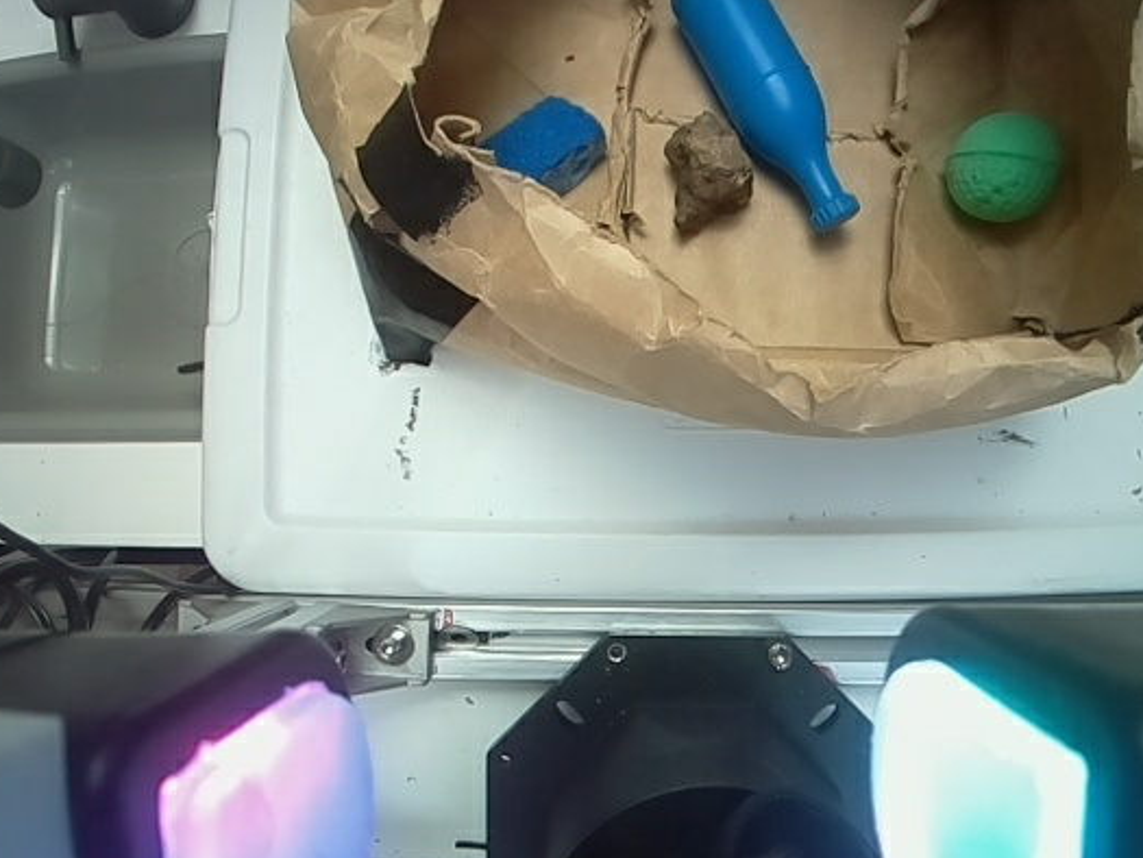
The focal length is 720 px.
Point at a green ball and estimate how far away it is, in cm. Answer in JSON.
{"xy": [1004, 166], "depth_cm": 24.5}
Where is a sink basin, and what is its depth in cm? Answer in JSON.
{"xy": [64, 303], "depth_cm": 36.0}
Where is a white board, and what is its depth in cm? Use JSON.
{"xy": [695, 477], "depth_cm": 27.6}
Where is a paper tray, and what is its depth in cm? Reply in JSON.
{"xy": [652, 336], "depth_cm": 16.0}
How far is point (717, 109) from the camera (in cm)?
28.0
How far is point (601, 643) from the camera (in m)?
0.266
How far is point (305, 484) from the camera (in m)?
0.282
